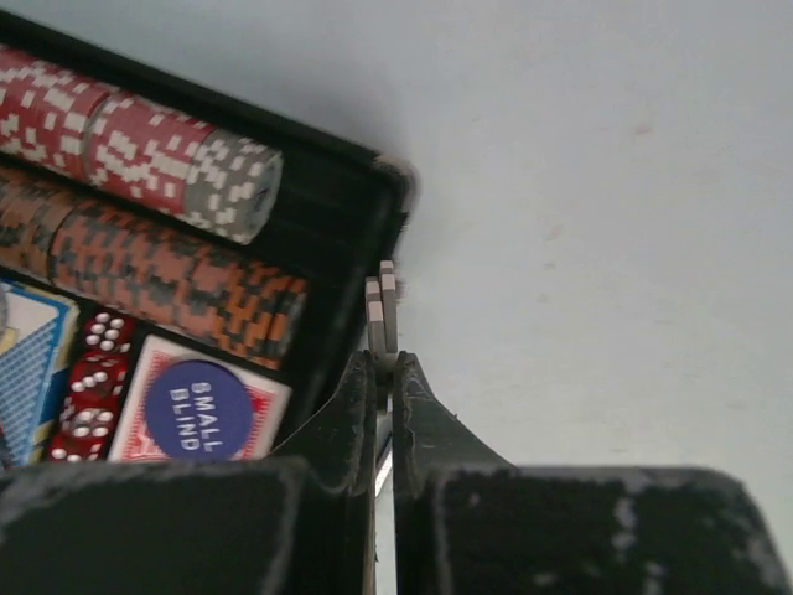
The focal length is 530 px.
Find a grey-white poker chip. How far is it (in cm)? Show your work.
Pixel: (234, 172)
Edge pixels: (214, 233), (249, 139)
Size in pixels = √((249 - 214)² + (233 - 139)²) = 100 px
Physical size ≈ 3.8 cm
Depth = focal length × physical size / size in pixels = 530 × 3.8 / 100 = 20.1 cm
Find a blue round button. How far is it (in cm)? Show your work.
Pixel: (198, 402)
Edge pixels: (145, 410), (252, 410)
Size in pixels = 252 - 145 = 107 px
Physical size ≈ 4.6 cm
Depth = focal length × physical size / size in pixels = 530 × 4.6 / 107 = 22.8 cm
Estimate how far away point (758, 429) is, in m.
0.252
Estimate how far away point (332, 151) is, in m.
0.207
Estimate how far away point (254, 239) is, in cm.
21.7
